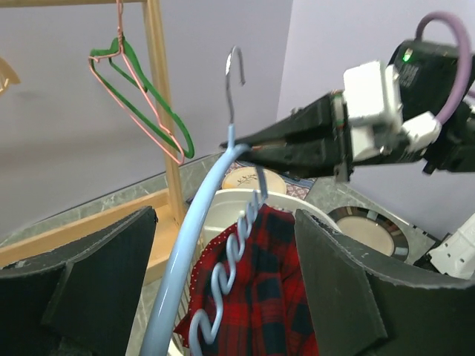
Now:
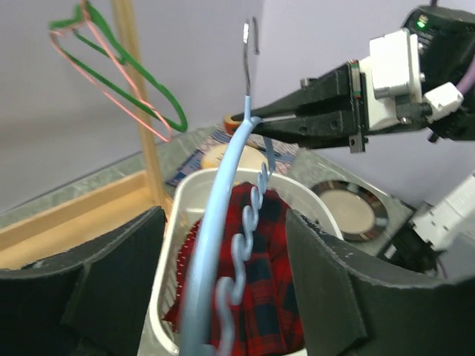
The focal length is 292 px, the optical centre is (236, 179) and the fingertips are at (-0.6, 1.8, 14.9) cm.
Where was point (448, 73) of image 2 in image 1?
[438, 104]
